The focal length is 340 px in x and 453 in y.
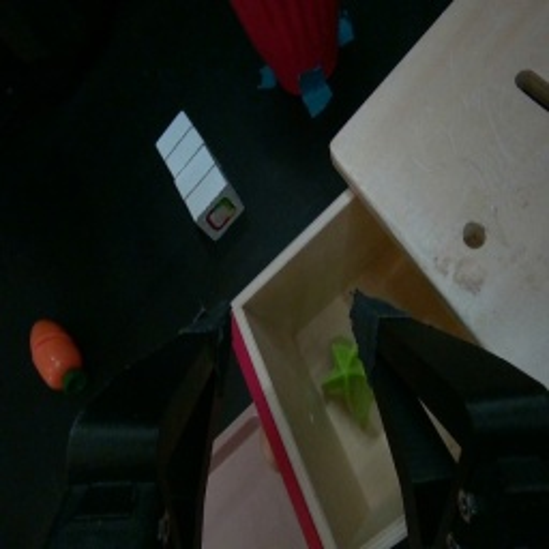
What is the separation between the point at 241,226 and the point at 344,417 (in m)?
0.148

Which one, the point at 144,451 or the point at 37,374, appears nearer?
the point at 144,451

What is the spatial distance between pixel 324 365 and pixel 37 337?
0.270m

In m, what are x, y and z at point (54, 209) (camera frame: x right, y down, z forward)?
(-0.268, -0.058, 0.403)

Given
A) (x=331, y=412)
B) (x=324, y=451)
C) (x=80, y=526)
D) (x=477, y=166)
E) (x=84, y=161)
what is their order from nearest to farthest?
1. (x=80, y=526)
2. (x=477, y=166)
3. (x=324, y=451)
4. (x=331, y=412)
5. (x=84, y=161)

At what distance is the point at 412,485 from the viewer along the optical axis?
101mm

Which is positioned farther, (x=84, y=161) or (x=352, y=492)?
(x=84, y=161)

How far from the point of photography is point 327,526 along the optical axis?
0.145 m

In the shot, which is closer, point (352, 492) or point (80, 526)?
point (80, 526)

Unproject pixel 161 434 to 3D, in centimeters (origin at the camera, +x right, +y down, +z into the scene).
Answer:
(-2.5, 2.6, 7.2)

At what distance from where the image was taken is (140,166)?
368 mm

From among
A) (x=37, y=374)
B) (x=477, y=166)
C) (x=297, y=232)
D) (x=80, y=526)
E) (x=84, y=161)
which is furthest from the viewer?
(x=84, y=161)

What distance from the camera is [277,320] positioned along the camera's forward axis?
21.7 cm

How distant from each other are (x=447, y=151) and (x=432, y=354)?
3.61 inches

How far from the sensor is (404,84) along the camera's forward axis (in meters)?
0.168

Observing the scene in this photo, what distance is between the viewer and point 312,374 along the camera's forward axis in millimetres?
239

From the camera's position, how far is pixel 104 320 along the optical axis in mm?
327

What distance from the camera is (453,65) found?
161 mm

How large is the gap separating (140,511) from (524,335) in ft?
0.441

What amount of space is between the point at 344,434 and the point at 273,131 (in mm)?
206

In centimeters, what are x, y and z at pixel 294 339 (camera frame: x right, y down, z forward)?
(1.4, 3.7, 24.7)

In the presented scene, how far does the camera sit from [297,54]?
27.1 centimetres

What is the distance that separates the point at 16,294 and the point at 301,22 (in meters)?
0.383
